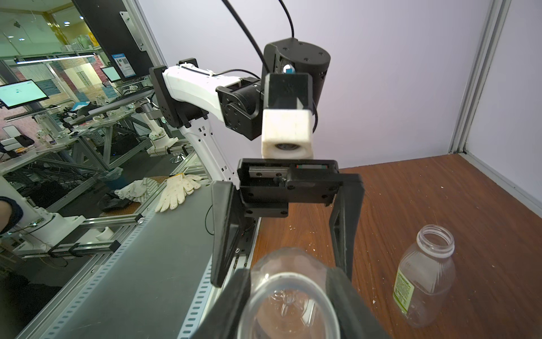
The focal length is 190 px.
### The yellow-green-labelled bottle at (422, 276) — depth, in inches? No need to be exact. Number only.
11

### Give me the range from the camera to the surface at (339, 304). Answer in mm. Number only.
75

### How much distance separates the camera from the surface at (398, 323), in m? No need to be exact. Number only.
0.35

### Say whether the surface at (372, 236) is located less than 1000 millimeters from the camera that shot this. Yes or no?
Yes

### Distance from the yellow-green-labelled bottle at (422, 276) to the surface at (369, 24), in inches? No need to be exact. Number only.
23

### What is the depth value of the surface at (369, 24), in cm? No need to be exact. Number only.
54

